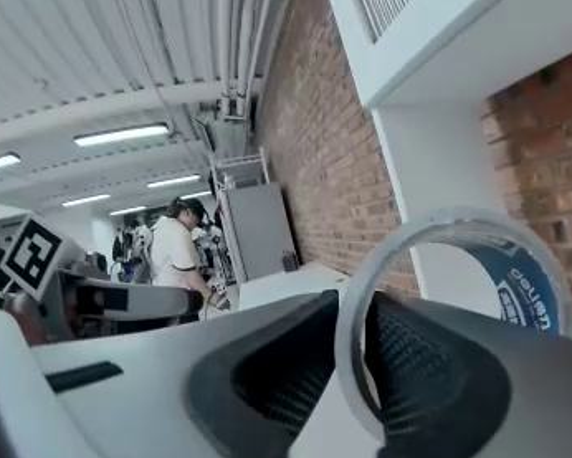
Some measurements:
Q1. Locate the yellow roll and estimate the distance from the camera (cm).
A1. no yellow roll in view

Q2. camera to the spot at pixel (232, 111) distance pls
In cm, please. Number only.
A2. 317.9

Q3. The spot at pixel (263, 96) and the spot at pixel (400, 101): which is further from the camera?
A3. spot at pixel (263, 96)

Q4. Please identify which of the roll at pixel (533, 291) and the spot at pixel (524, 93) is nearest the camera.
A4. roll at pixel (533, 291)

